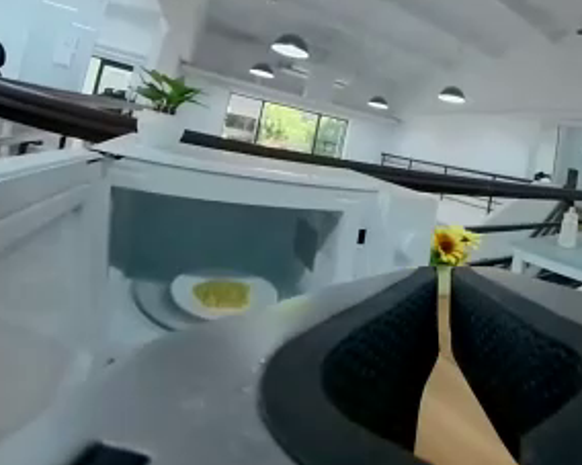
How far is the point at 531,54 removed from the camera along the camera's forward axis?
3.657m

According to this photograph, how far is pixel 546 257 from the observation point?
101.2 centimetres

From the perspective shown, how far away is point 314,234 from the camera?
0.530 meters

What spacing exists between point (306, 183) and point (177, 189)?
0.145m

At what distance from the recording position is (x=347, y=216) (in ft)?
1.412

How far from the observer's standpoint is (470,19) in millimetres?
3573

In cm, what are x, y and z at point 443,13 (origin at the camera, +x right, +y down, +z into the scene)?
(222.4, -348.7, 370.5)

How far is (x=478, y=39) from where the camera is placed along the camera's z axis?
13.418 feet

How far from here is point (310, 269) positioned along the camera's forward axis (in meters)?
0.545

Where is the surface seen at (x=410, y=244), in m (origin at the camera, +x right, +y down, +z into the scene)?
(0.164, 0.024, 0.433)

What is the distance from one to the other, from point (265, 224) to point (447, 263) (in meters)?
0.398

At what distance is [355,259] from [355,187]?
104mm

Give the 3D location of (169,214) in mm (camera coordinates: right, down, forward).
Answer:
(-223, -25, 621)

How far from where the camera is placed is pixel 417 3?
368.7 centimetres

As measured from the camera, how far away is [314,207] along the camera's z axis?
0.412m
